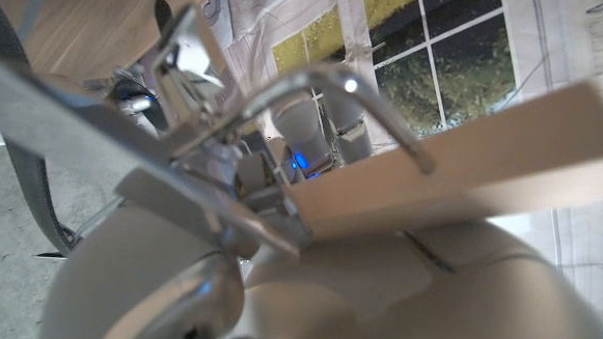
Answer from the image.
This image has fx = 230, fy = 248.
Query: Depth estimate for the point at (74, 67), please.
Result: 62.3 centimeters
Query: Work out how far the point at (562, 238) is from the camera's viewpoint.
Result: 34.1 centimeters
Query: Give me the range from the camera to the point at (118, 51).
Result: 61.9 centimeters
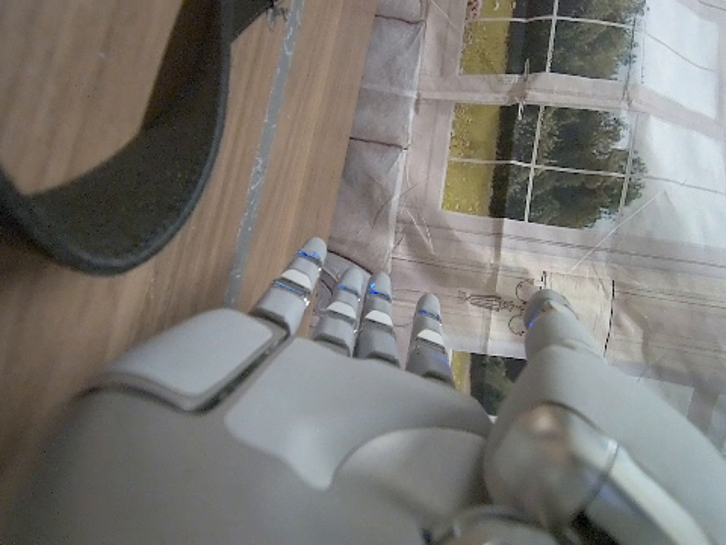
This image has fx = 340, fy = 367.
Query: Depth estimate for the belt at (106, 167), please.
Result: 11.4 centimeters
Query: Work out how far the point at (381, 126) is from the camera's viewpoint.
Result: 51.7 centimeters
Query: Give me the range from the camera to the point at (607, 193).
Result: 44.8 centimeters
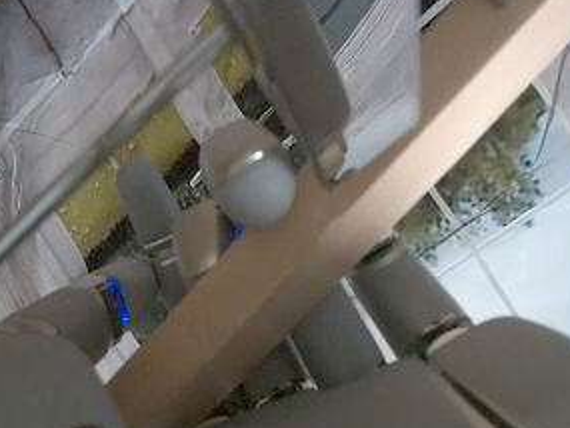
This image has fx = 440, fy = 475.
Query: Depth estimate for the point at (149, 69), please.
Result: 38.4 centimeters
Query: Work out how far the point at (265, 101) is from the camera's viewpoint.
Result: 34.2 centimeters
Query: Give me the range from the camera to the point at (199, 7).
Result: 37.1 centimeters
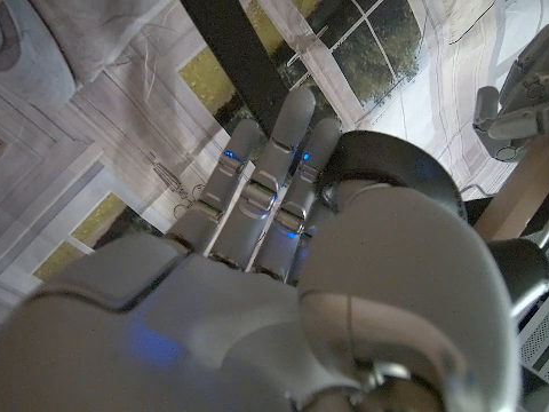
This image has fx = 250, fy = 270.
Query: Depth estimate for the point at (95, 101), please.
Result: 35.9 centimeters
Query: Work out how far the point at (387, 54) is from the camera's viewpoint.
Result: 42.5 centimeters
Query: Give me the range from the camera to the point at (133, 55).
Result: 35.6 centimeters
